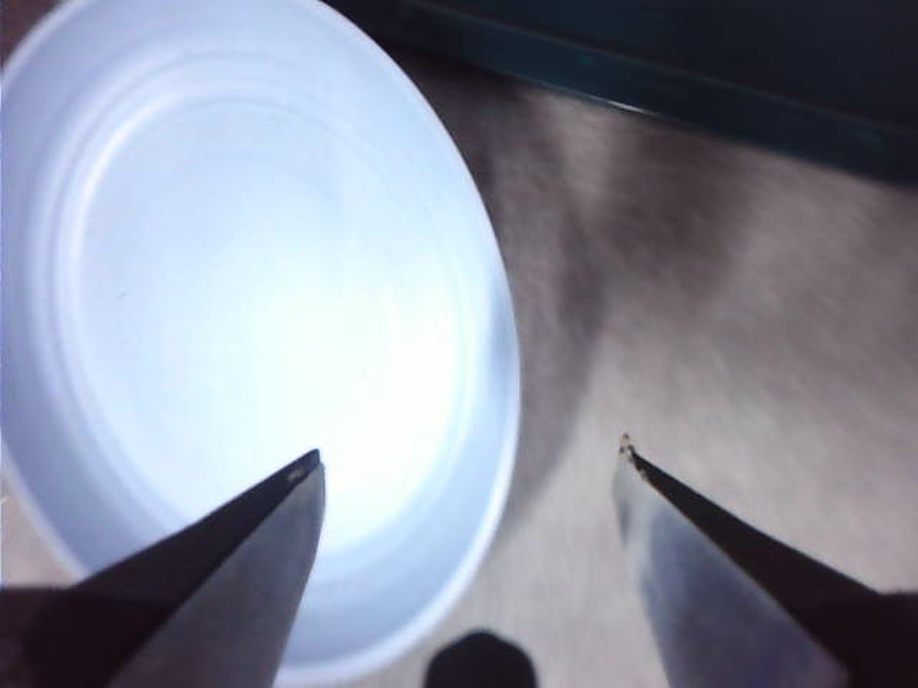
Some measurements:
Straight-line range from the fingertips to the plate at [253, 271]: 12 centimeters.
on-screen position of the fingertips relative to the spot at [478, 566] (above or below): Above.
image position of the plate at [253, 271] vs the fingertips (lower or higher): Higher.
